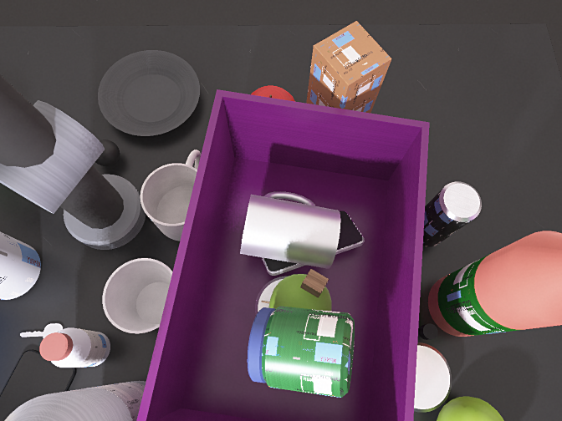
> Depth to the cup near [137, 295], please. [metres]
0.616
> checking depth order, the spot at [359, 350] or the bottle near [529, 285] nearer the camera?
bottle near [529, 285]
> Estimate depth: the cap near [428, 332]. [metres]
0.592
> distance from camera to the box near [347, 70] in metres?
0.508
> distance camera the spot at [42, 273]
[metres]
0.631
